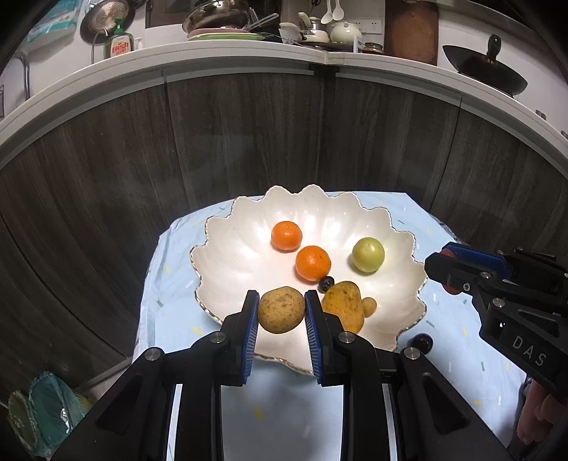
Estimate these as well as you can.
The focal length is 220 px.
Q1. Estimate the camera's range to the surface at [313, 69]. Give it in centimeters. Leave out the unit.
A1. 45.7

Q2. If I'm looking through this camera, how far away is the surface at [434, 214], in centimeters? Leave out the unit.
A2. 45.9

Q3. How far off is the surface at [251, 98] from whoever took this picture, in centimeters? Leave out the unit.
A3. 40.2

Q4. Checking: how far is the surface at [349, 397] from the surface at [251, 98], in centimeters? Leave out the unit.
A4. 51.1

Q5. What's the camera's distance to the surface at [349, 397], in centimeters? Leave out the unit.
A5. 5.0

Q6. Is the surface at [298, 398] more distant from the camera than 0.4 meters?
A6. no

